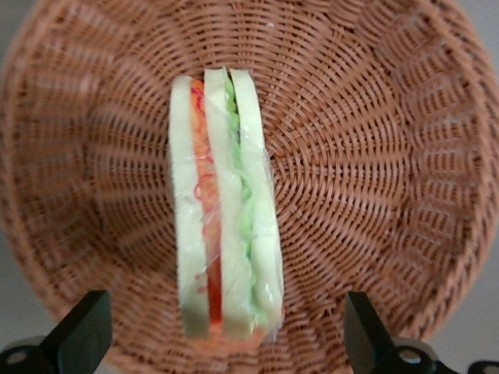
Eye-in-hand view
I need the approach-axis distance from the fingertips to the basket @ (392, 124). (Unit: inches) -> 4.0 in forward.
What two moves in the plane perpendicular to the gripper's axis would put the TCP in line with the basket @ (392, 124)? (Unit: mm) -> To center the basket @ (392, 124) on the tool axis, the gripper moves 97 mm to the right and 66 mm up.
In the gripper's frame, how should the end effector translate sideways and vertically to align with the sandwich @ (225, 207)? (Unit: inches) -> The gripper should go 0.1 in to the left and 1.3 in up.
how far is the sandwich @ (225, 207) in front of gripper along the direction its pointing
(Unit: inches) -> The sandwich @ (225, 207) is 0.7 in ahead.
